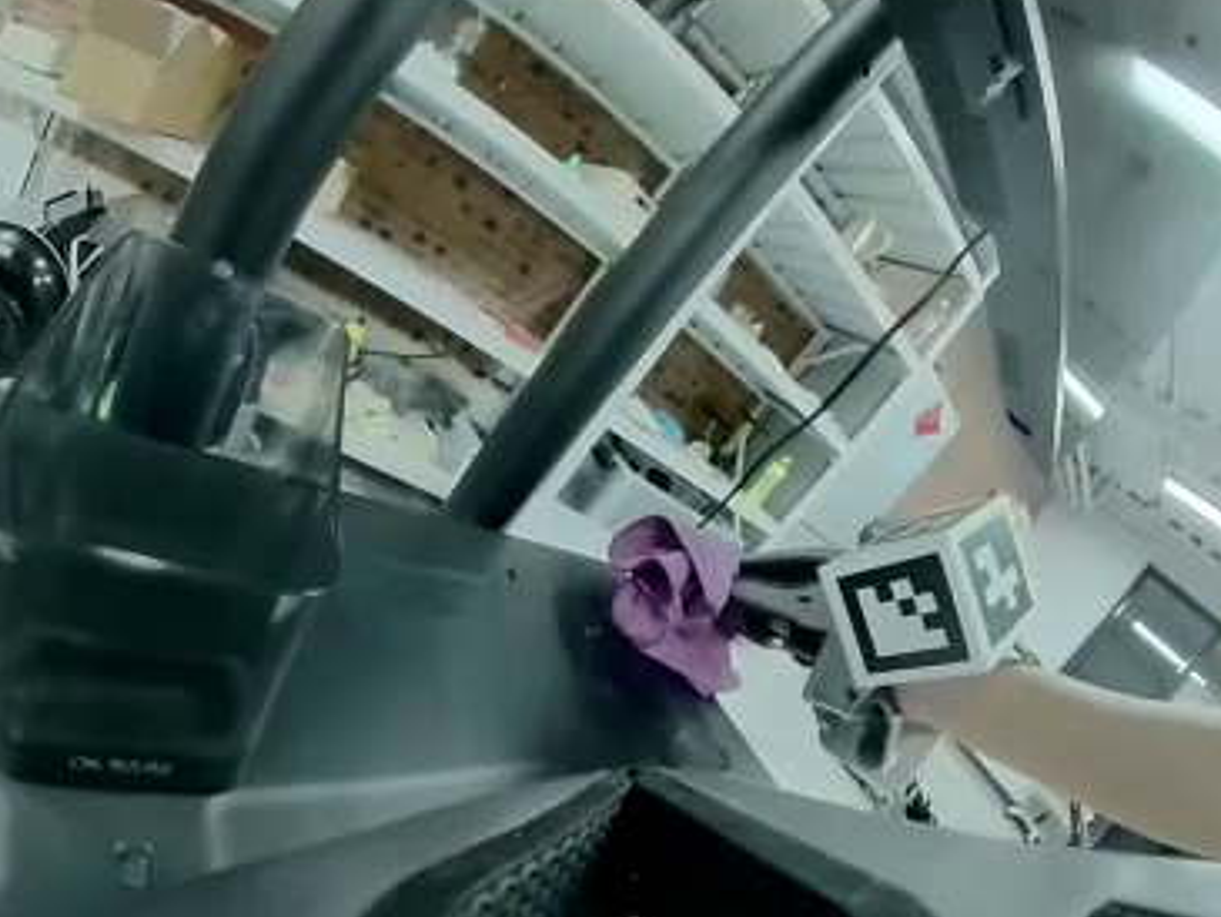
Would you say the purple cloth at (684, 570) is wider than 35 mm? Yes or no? yes
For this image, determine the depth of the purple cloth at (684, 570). 313 mm
